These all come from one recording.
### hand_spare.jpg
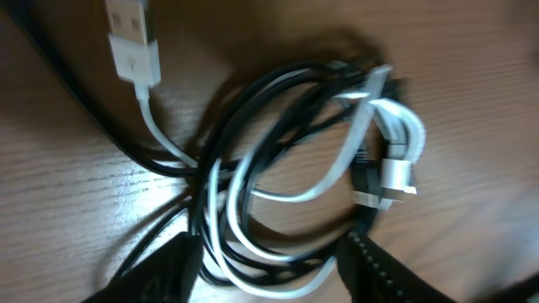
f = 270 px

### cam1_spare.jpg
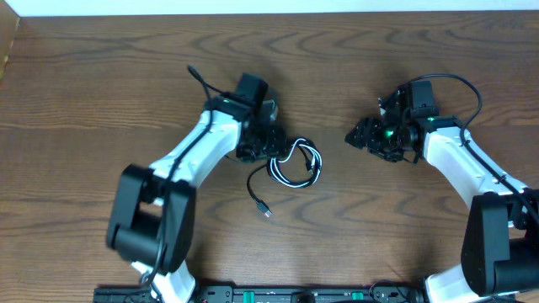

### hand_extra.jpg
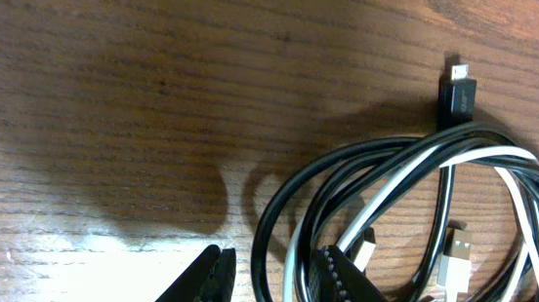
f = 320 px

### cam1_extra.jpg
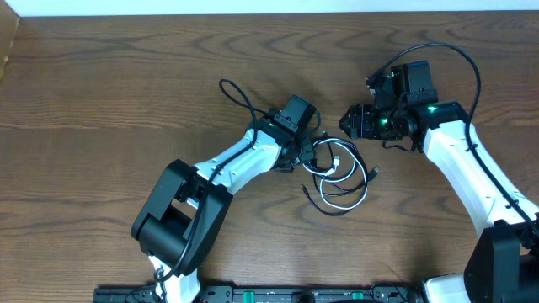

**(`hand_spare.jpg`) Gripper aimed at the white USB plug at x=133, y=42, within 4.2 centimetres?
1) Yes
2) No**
2)

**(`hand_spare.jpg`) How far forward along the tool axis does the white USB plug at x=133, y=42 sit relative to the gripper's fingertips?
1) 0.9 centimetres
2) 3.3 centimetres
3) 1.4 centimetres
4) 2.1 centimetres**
2)

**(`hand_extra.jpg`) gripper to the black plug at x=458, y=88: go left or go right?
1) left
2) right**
2)

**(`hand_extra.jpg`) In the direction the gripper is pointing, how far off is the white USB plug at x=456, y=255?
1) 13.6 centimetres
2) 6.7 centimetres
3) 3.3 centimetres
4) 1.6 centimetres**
3)

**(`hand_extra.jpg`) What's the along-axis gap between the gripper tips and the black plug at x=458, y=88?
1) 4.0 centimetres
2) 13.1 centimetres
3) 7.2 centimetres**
1)

